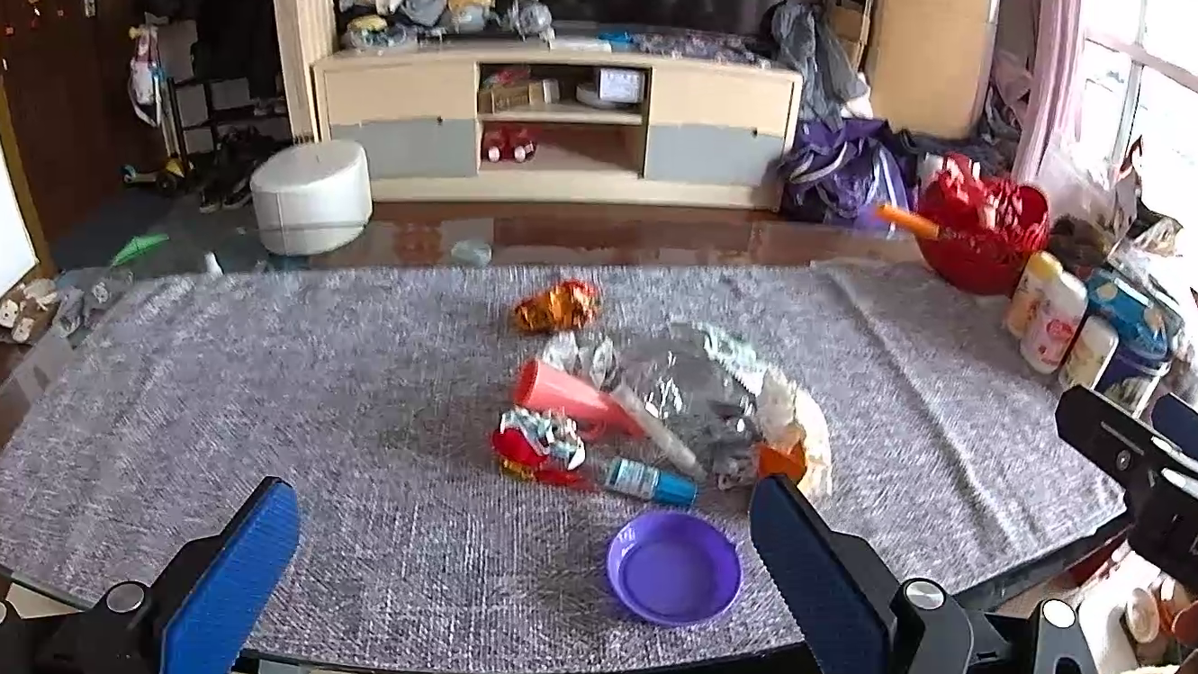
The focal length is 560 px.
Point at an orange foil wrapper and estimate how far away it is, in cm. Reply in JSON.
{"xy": [555, 305], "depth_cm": 45.1}
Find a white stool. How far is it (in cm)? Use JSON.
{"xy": [312, 195], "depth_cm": 122.8}
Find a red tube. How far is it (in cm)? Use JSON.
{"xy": [564, 395], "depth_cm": 34.8}
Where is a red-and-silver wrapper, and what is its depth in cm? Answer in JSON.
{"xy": [535, 449], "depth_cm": 33.1}
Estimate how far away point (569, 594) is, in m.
0.279
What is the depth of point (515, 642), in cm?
25.5
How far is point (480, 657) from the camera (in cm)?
24.7
